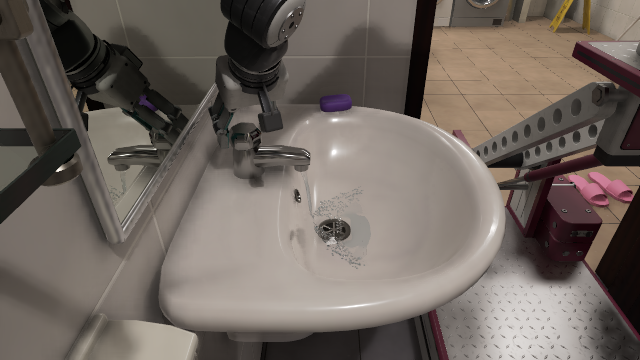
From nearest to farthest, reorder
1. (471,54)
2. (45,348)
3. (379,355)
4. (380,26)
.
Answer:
(45,348)
(380,26)
(379,355)
(471,54)

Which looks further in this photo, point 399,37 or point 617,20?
point 617,20

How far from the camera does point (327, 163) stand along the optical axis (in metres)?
0.879

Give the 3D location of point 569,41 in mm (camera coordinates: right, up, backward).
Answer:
(2596, 1441, -4214)

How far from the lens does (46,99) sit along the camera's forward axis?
302 mm

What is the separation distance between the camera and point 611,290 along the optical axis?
139.9cm

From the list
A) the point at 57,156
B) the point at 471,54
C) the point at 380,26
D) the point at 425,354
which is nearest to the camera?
the point at 57,156

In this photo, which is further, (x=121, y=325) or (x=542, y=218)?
(x=542, y=218)

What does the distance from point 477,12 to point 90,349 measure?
514.1 cm

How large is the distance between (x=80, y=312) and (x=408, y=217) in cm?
55.3

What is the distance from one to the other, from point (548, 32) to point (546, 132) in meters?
4.483

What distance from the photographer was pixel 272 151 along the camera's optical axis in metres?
0.654

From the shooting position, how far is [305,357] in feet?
4.170

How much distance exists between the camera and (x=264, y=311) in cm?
45.1

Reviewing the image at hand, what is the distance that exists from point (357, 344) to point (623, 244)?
98.7 centimetres

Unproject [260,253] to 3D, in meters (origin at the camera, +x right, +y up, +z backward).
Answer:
(-0.077, -0.095, -0.522)

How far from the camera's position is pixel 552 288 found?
3.892ft

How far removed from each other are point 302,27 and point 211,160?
0.427 m

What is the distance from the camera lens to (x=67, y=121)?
30.6 cm

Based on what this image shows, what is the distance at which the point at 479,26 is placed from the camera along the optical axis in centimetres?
470.0

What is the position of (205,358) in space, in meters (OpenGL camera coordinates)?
(-0.197, -0.307, -0.697)

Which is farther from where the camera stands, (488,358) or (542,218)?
(542,218)

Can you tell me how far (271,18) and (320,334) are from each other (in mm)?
1159
